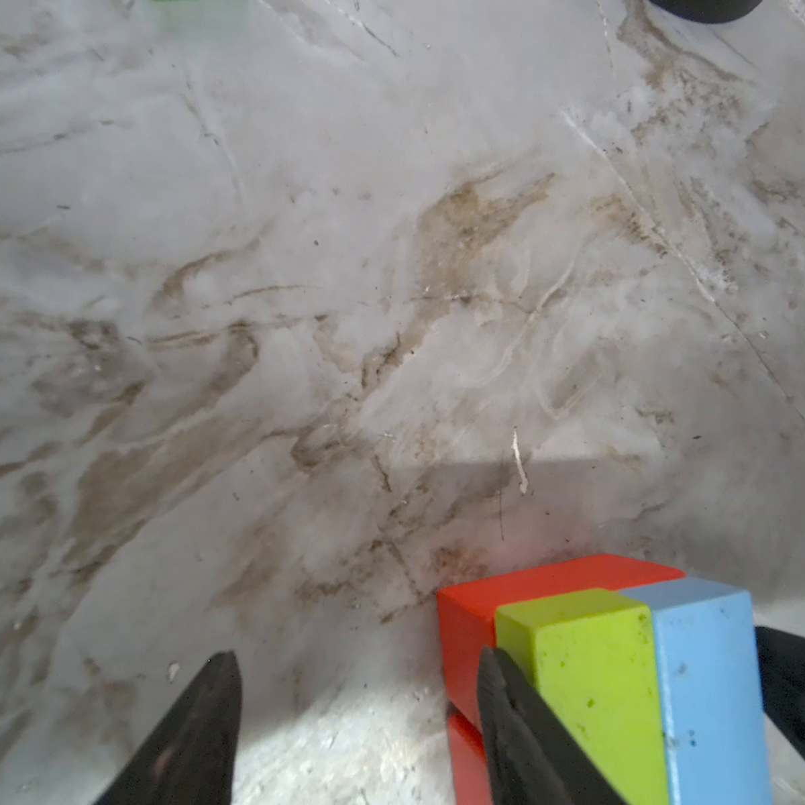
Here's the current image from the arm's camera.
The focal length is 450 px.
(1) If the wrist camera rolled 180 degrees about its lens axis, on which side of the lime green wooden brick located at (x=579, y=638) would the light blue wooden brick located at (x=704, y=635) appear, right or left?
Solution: left
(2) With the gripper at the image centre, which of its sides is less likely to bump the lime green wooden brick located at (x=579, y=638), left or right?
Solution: left
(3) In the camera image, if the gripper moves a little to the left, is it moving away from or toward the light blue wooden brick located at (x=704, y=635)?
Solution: away from
